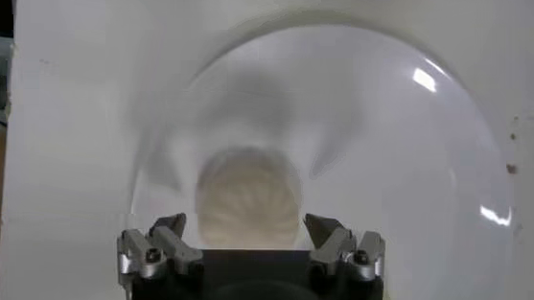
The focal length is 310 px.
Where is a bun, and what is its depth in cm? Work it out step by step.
Pixel: (249, 198)
Opposite edges: (195, 198), (301, 198)
Size in pixels = 301 - 195 = 106 px
Physical size ≈ 8.8 cm
Distance = focal length * physical size / size in pixels = 310 * 8.8 / 106 = 25.7 cm
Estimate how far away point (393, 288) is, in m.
0.268
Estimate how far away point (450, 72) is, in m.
0.277
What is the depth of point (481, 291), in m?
0.260
